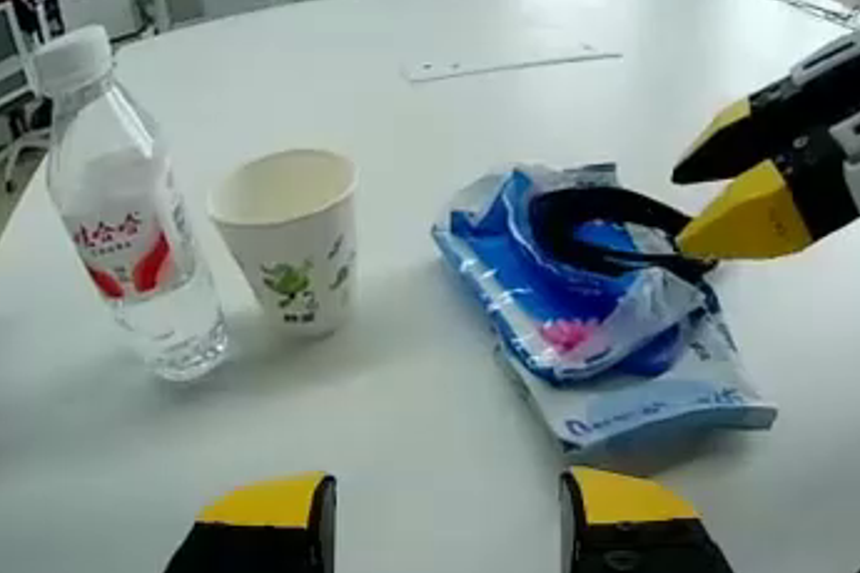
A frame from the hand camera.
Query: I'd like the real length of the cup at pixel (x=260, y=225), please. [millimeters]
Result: It's about 92 mm long.
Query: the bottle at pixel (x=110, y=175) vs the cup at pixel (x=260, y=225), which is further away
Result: Farther: the cup
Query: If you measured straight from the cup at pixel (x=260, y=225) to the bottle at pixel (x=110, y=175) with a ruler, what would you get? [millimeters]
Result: I get 69 mm.
